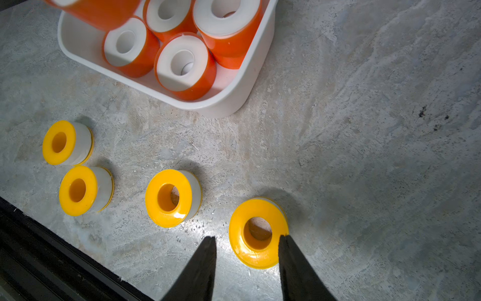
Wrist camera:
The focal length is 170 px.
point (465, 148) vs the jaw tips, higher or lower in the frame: higher
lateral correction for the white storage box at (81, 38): left
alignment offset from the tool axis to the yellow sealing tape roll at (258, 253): right: 13 millimeters and down: 61 millimeters
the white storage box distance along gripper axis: 185 millimeters
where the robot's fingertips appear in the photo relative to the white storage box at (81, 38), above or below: below
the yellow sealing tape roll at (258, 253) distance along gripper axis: 36 millimeters
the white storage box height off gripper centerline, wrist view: up: 109 millimeters
